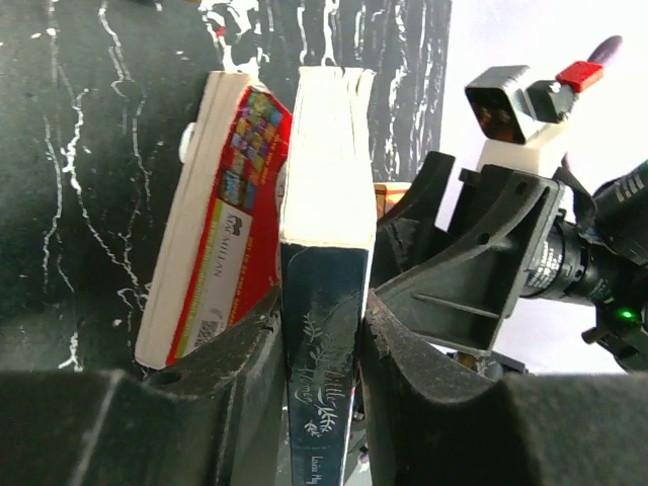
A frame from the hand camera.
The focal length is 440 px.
> Estimate the camera's range to the surface at [322, 76]. Report lengths in centimeters. No need to be exact.
16 cm
> Estimate the camera's range to the surface at [461, 279]. Report lengths in centimeters. No need to be exact.
23 cm
> Estimate the camera's range to the surface at [215, 171]. Report lengths in centimeters. No need to be exact.
18 cm
